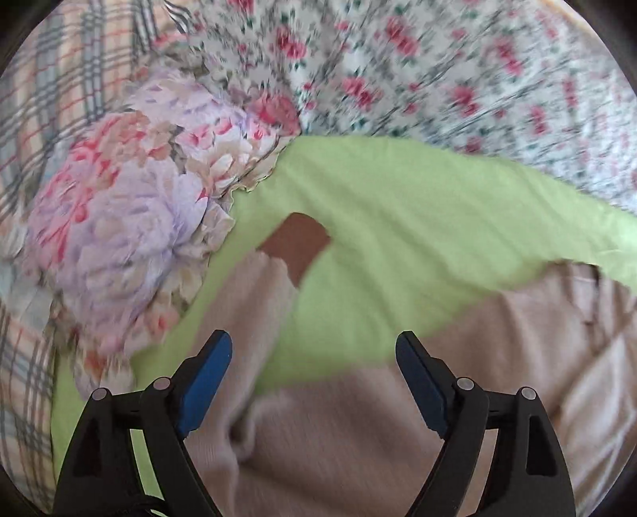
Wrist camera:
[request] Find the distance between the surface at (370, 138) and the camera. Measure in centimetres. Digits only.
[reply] 31.4
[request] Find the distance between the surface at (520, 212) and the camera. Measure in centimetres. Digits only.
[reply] 24.0
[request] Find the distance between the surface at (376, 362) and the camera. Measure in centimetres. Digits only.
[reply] 18.3
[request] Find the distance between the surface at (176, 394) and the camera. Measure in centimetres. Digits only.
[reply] 6.4
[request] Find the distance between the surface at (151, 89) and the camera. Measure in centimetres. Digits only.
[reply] 19.5
